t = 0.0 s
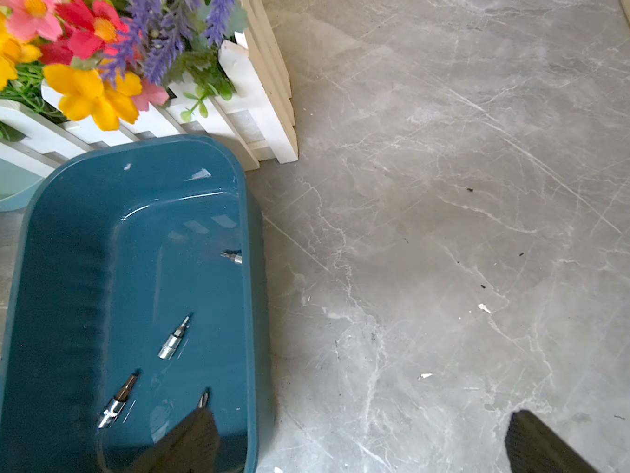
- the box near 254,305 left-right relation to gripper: Left
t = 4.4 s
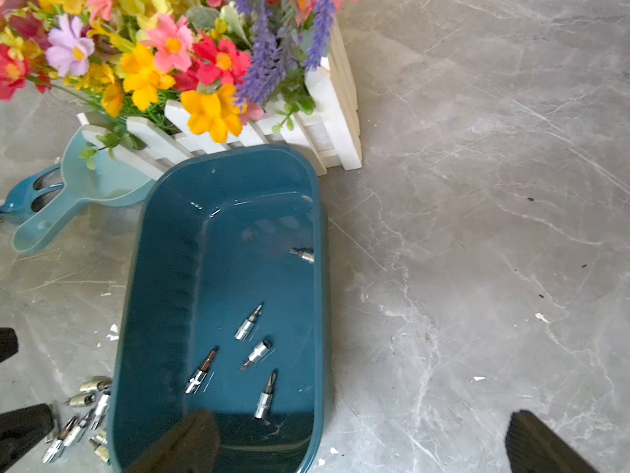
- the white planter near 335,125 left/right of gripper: Left
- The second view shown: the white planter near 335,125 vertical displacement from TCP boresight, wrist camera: 5.5 centimeters up
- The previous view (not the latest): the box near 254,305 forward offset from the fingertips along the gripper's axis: 10.4 centimeters
